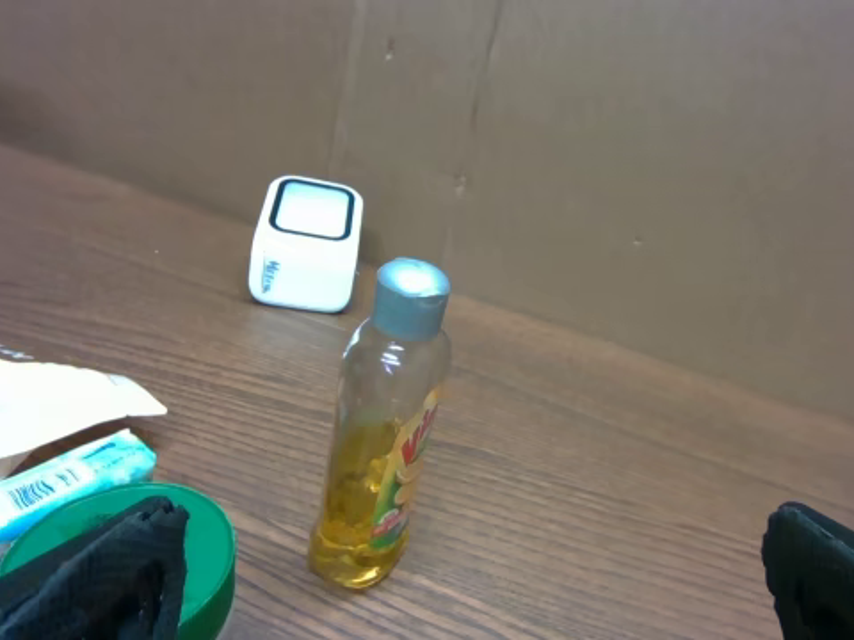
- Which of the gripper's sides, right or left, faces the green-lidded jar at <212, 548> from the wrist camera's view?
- Left.
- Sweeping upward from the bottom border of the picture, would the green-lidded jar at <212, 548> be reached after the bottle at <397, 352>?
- No.
